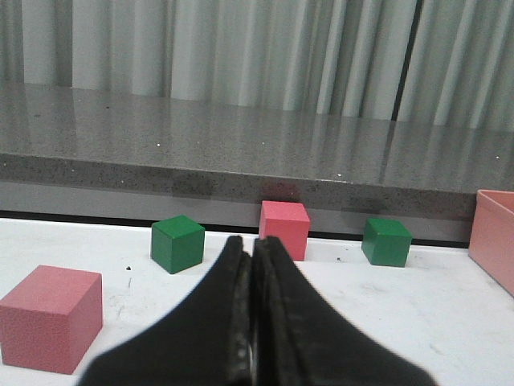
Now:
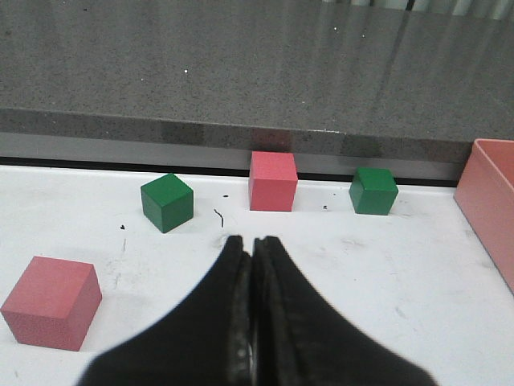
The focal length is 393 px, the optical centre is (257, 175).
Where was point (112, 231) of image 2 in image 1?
[118, 271]
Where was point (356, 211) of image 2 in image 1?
[371, 263]
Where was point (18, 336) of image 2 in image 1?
[6, 351]
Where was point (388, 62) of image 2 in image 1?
[383, 146]
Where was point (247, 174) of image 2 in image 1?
[257, 231]
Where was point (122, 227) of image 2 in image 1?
[128, 268]
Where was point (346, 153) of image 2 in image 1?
[355, 206]
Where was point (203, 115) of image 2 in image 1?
[216, 167]
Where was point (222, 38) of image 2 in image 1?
[231, 126]
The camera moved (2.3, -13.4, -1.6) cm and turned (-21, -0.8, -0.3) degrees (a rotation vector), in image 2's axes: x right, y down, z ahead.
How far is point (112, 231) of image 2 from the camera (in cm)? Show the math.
Match in image 1: (118, 271)
Lens distortion: small
Without the rotation = (118, 271) rotated by (21, 0.8, 0.3) degrees = (127, 124)
Disparity in y = 124 - 231 = -107 px
Pixels from centre = 124 - 175 = -51 px
Depth = (focal length · move down - pixels from centre · move ahead) / disparity = (393 · (-13.4) - (-51) · (-1.6)) / (-107) = (-5266.2 - 81.6) / (-107) = -5347.8 / (-107) = 50.0 cm
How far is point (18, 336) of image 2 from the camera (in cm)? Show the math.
Match in image 1: (6, 351)
Lens distortion: small
Without the rotation = (6, 351) rotated by (21, 0.8, 0.3) degrees = (34, 195)
Disparity in y = 195 - 336 = -141 px
Pixels from centre = 195 - 175 = 20 px
Depth = (focal length · move down - pixels from centre · move ahead) / disparity = (393 · (-13.4) - 20 · (-1.6)) / (-141) = (-5266.2 - (-32)) / (-141) = -5234.2 / (-141) = 37.1 cm
